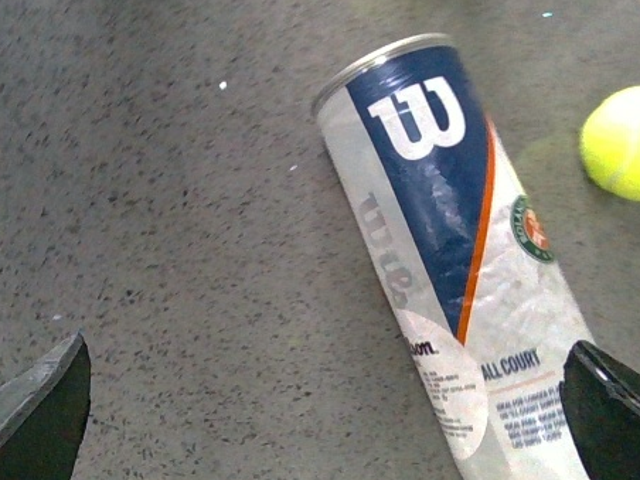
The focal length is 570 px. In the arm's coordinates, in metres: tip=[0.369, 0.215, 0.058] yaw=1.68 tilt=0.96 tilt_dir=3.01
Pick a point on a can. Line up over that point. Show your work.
Can: pixel (456, 251)
Going straight down, the gripper lands at: (164, 414)
Error right in the picture ≈ 0.099 m
Error up in the picture ≈ 0.063 m
Picture right, in the arm's axes = (cos(yaw), sin(yaw)) = (cos(1.68), sin(1.68)) = (-0.109, 0.994)
Picture up, in the arm's axes = (-sin(yaw), cos(yaw)) = (-0.994, -0.109)
Move = error right * picture right + error up * picture up = 0.099 * (-0.109, 0.994) + 0.063 * (-0.994, -0.109) = (-0.073, 0.092) m
Goal = tip + move = (0.369, 0.215) + (-0.073, 0.092) = (0.296, 0.307) m
Distance to move = sqrt((-0.073)^2 + 0.092^2) = 0.117 m
Lined up before moving (within 0.02 m)? 0.117 >= 0.02, so no
